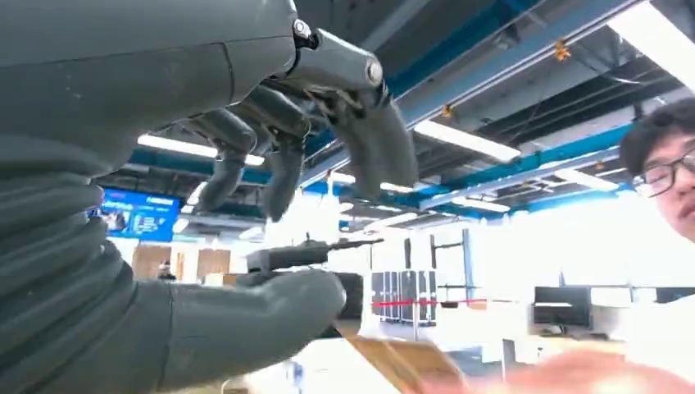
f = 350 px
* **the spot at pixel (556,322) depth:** 2.3m
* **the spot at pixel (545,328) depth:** 2.4m
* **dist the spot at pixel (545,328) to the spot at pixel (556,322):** 0.1m
